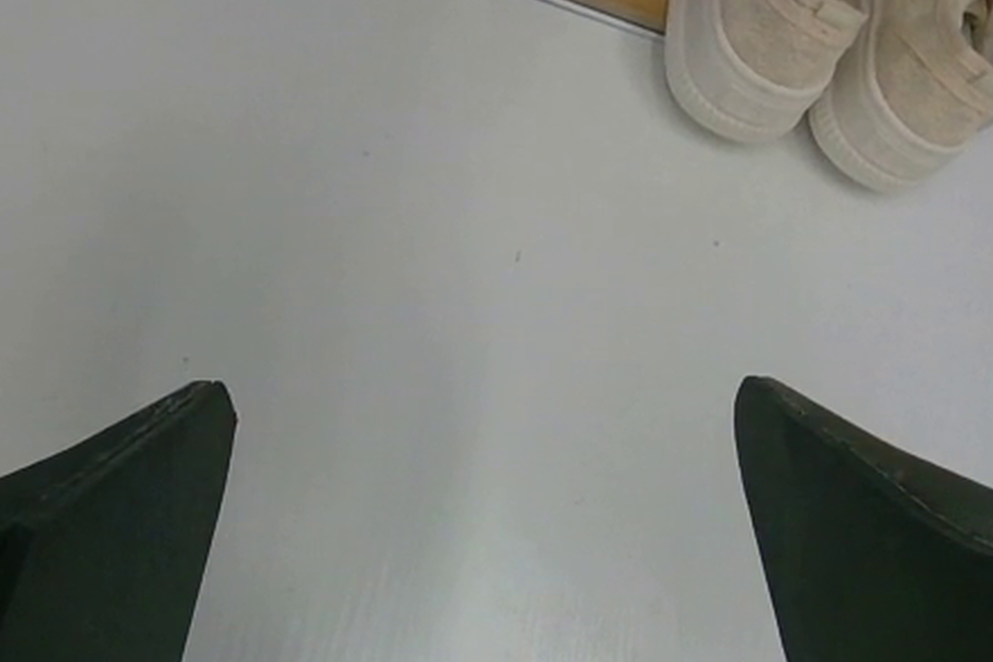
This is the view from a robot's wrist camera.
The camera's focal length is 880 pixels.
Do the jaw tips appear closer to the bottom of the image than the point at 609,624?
No.
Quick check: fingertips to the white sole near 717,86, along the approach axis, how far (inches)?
The approach depth from the fingertips to the white sole near 717,86 is about 10.9 in.
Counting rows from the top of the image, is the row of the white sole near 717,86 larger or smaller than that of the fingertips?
The row number is smaller for the white sole near 717,86.
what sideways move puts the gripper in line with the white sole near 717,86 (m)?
To line the gripper up with the white sole near 717,86, it needs to move 0.116 m right.
